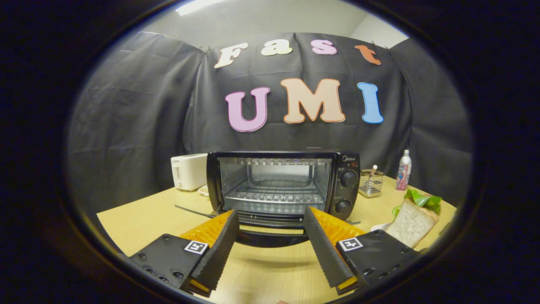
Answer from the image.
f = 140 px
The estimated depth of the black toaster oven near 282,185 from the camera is 484 mm.
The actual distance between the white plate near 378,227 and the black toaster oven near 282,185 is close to 358 mm.
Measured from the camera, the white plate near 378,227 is 218 mm away.
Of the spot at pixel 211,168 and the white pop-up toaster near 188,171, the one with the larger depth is the white pop-up toaster near 188,171.
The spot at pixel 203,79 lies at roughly 805 mm from the camera.
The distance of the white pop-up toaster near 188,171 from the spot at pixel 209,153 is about 295 mm.
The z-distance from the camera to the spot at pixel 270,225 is 281 mm.
